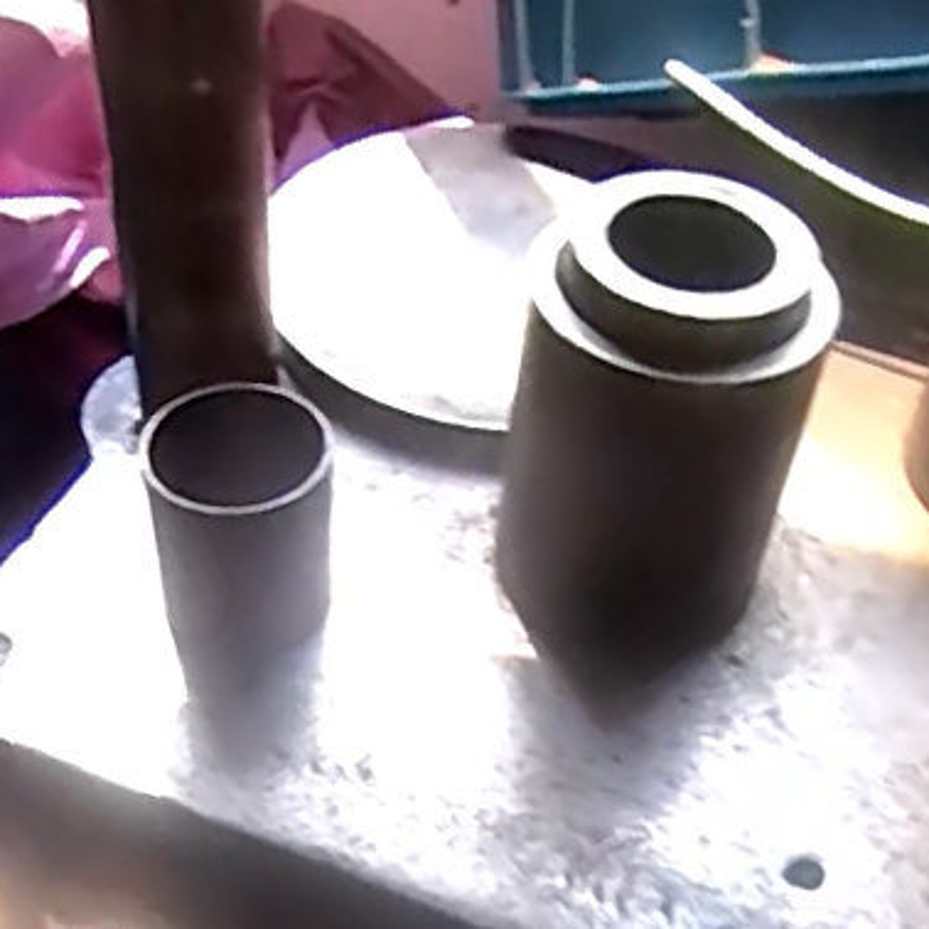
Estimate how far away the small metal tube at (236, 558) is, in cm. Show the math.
Endpoints: (214, 386), (265, 680)
Physical size: about 11.8 cm
Size in pixels = sqrt((265 - 214)^2 + (680 - 386)^2) = 298 px
Focal length: about 1370 px
Depth = focal length * physical size / size in pixels = 1370 * 11.8 / 298 = 54.2 cm
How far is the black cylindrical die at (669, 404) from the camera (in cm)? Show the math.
Endpoints: (735, 179), (572, 688)
Physical size: about 20.8 cm
Size in pixels = sqrt((735 - 572)^2 + (688 - 179)^2) = 534 px
Depth = focal length * physical size / size in pixels = 1370 * 20.8 / 534 = 53.4 cm
